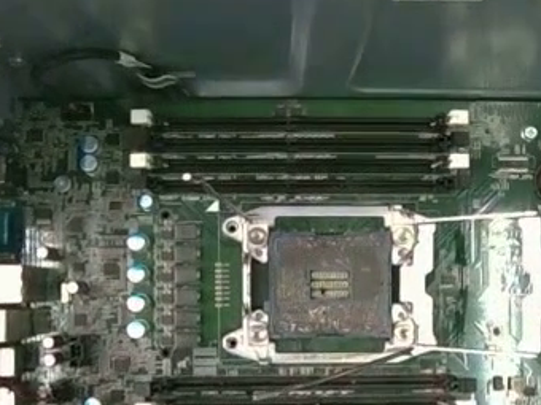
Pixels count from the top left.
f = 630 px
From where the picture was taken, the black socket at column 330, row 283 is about 30.1 centimetres away.
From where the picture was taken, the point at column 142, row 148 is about 29.6 centimetres away.
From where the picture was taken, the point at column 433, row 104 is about 31.2 centimetres away.
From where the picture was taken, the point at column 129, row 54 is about 27.2 centimetres away.
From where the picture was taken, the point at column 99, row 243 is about 30.6 centimetres away.
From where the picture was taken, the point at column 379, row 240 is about 30.2 centimetres away.
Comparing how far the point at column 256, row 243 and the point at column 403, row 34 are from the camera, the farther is the point at column 256, row 243.
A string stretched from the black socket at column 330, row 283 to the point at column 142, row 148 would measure 10.8 centimetres.
